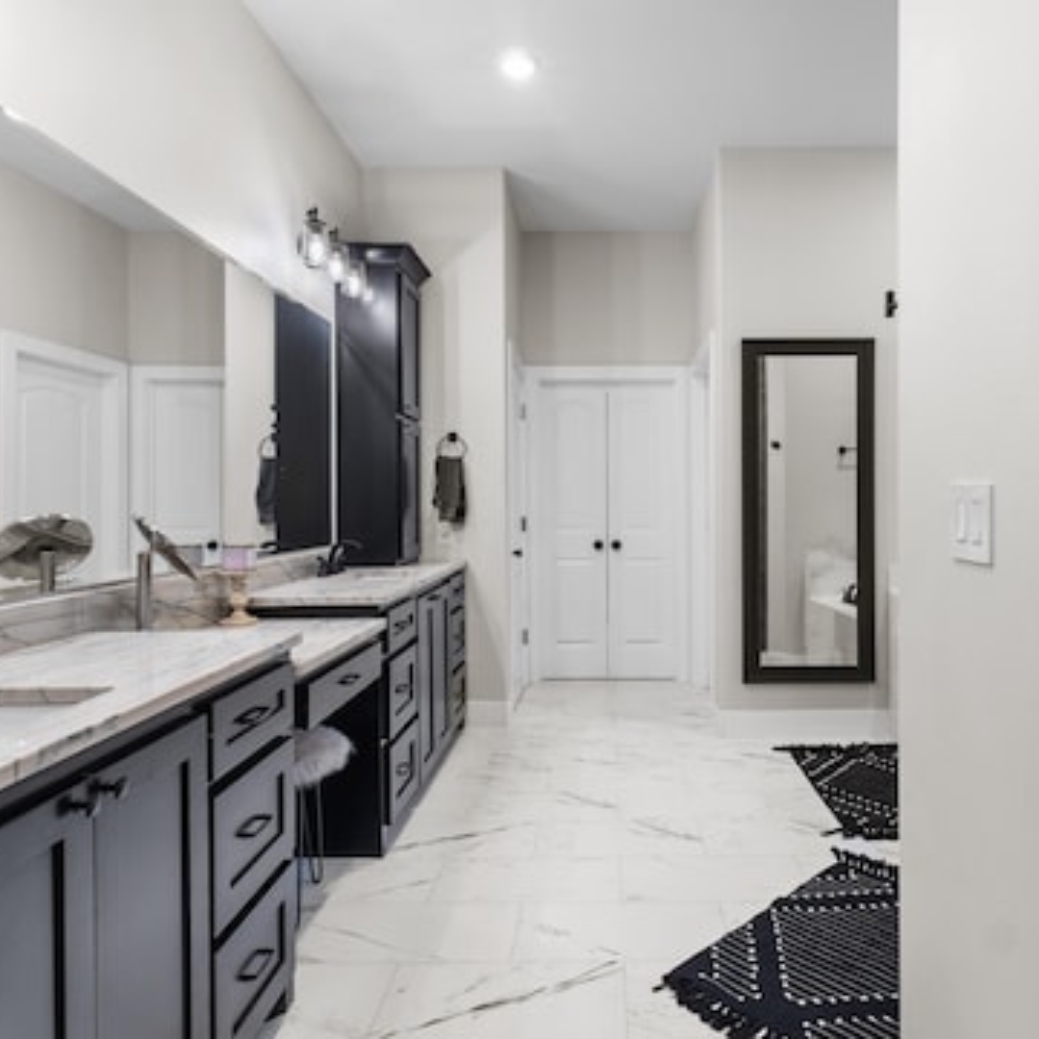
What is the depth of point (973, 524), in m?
1.241
